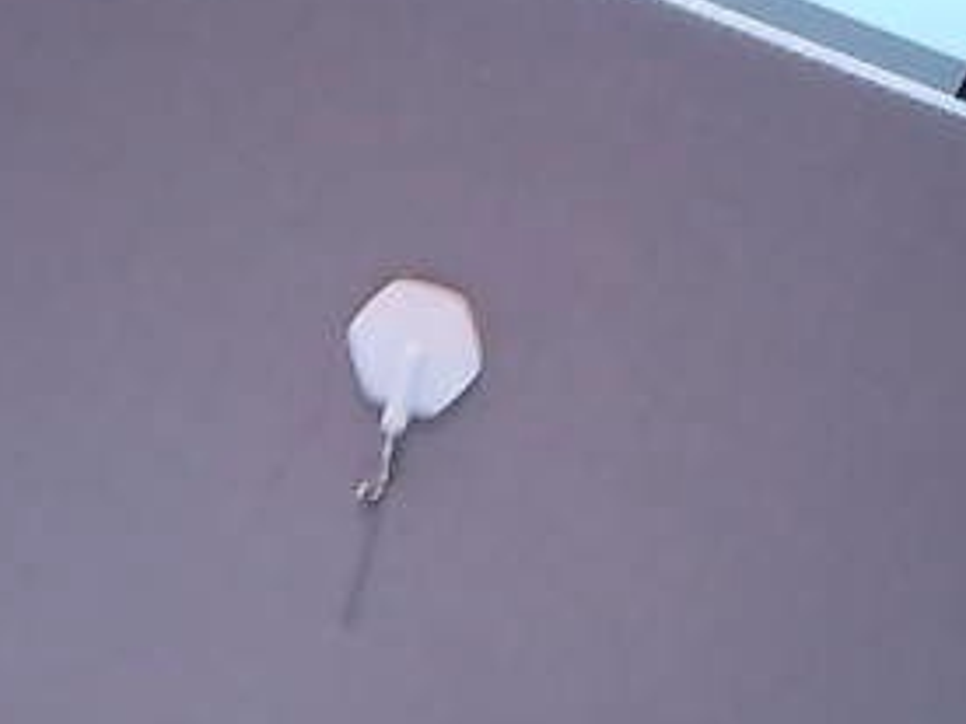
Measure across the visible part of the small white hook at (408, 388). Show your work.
Real span ≈ 2.7 cm
Opposite edges: (363, 393), (475, 383)
Span in the image = √((475 - 363)² + (393 - 383)²) = 112 px
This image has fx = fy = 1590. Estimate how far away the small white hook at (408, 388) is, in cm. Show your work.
Distance = focal length × real span / span in the image = 1590 × 2.7 / 112 = 38.3 cm
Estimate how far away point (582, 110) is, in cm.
34.5
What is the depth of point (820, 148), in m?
0.340
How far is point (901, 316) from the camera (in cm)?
34.8
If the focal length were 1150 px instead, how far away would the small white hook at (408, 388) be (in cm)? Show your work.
Distance = focal length × real span / span in the image = 1150 × 2.7 / 112 = 27.7 cm
